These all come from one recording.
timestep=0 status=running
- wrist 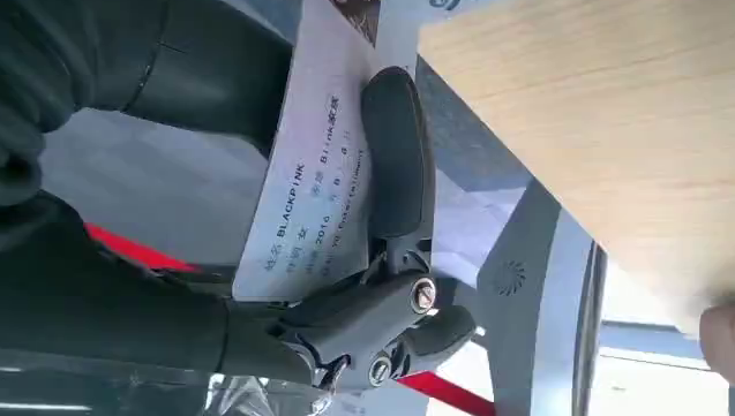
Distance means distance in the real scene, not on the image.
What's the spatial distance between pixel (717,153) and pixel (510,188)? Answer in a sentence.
I get 1.78 m.
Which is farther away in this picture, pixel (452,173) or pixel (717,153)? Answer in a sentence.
Pixel (452,173), it's more distant.
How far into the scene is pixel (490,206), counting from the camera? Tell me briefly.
2.17 m.
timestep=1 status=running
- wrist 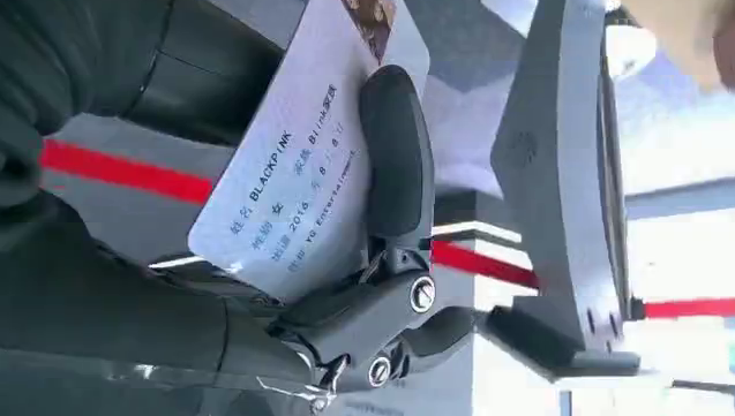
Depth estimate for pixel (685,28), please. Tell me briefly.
Around 0.36 m.
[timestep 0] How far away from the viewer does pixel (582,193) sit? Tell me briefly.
Looks like 0.29 m.
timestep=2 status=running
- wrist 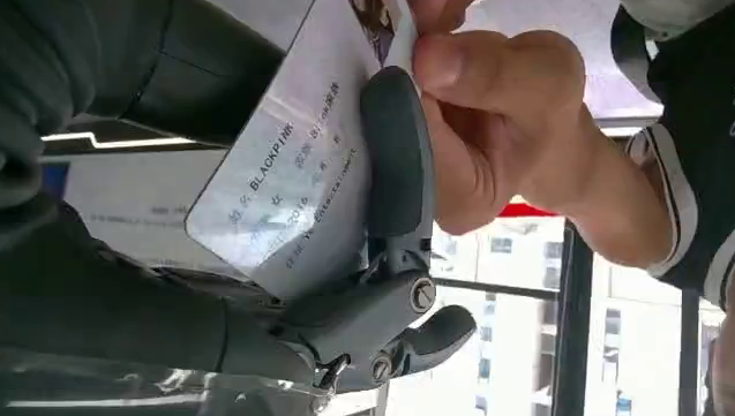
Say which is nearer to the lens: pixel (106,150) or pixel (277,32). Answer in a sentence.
Pixel (277,32) is nearer.
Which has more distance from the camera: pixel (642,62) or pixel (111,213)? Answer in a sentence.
Pixel (111,213) lies farther out.
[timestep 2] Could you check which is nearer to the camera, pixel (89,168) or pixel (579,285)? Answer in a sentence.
That would be pixel (579,285).
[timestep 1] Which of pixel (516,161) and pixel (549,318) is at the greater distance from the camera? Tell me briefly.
Pixel (516,161).
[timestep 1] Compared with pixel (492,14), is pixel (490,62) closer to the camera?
nope
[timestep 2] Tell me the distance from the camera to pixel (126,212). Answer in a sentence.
I'd say 4.09 m.
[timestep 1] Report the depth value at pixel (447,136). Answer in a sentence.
The depth is 2.53 m.
